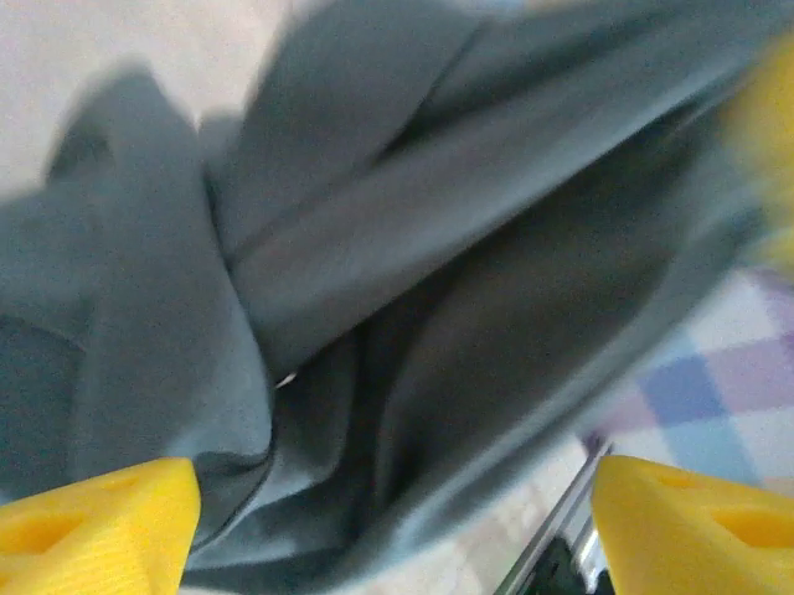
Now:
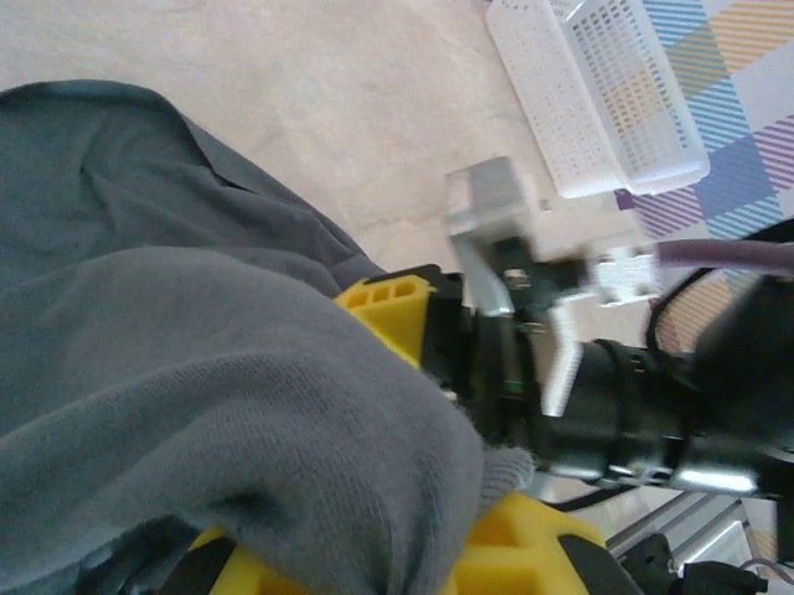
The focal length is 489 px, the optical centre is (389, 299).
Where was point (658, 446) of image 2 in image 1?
out of view
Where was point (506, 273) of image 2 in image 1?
moved
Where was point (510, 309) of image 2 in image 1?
moved
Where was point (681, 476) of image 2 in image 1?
out of view
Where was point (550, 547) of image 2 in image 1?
on the gripper
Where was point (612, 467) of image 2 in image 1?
moved
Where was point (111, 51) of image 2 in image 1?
out of view
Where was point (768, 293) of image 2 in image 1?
moved
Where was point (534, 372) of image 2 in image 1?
moved
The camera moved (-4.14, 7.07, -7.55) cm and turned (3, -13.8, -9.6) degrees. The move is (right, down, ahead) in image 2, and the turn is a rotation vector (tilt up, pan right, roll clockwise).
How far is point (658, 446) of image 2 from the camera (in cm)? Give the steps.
Match in image 1: out of view, so can't triangulate
Estimated depth ≈ 18.0 cm
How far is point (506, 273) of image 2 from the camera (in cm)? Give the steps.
Match in image 1: it moved, so can't triangulate
Estimated depth ≈ 14.1 cm
